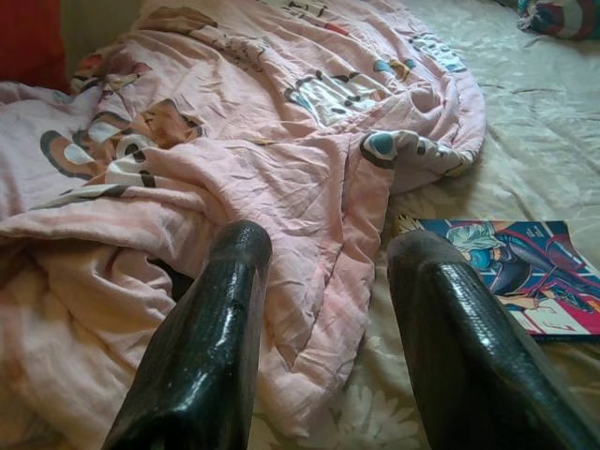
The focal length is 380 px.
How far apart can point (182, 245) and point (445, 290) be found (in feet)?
0.881

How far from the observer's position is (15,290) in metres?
0.247

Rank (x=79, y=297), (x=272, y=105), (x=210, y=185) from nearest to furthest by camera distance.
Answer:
(x=79, y=297) < (x=210, y=185) < (x=272, y=105)

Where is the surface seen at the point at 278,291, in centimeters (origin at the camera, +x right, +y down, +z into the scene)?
(-1.6, 5.4, 30.4)

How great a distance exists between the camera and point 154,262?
0.964ft

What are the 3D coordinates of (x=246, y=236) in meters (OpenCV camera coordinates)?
(-0.013, 0.003, 0.094)

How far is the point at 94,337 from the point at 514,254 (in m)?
0.412

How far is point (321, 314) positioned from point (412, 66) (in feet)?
2.016

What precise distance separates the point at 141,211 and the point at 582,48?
1.162 metres

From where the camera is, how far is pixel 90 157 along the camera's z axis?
0.435 meters

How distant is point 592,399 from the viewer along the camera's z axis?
334mm

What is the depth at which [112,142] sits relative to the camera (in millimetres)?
468

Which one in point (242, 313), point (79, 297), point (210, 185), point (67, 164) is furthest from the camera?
point (67, 164)

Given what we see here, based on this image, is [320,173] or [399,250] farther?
[320,173]

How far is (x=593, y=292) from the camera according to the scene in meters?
0.382

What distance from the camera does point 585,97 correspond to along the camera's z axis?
0.764 metres

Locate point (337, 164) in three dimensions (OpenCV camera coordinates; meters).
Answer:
(0.041, -0.066, 0.414)

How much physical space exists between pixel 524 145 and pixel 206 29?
0.633 meters

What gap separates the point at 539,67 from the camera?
849 mm

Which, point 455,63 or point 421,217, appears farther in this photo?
point 455,63

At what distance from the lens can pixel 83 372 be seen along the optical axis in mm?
235

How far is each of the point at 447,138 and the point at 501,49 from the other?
1.786ft

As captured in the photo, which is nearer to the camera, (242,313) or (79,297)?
(242,313)
